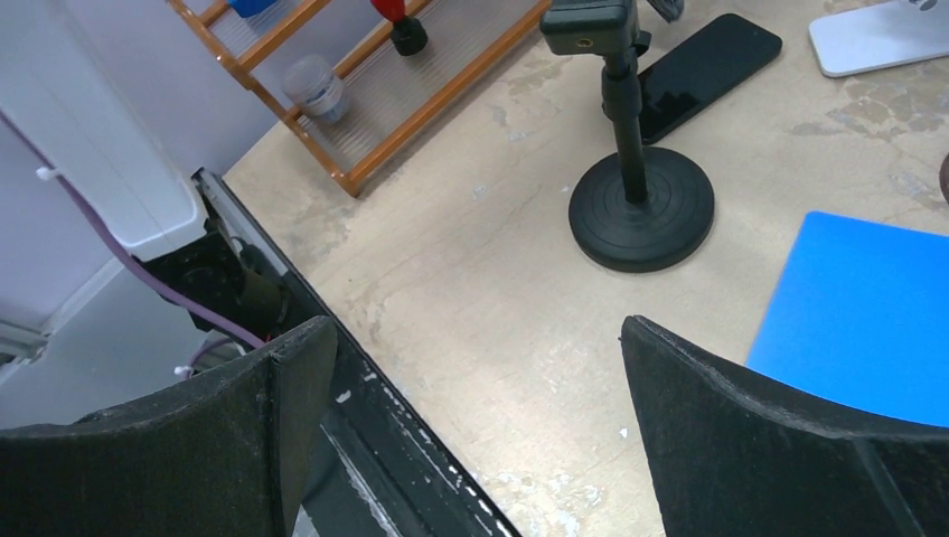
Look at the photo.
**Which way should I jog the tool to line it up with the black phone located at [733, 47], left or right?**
Right

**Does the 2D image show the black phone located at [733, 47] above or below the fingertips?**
Above

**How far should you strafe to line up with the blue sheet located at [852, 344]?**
9.1 inches to the right

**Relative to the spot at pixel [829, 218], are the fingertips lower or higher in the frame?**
Lower

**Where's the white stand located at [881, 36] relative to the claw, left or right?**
Right

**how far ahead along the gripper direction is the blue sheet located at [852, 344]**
2.9 inches

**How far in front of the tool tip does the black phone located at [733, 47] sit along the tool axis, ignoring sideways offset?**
13.4 inches

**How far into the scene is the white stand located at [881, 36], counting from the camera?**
14.9 inches

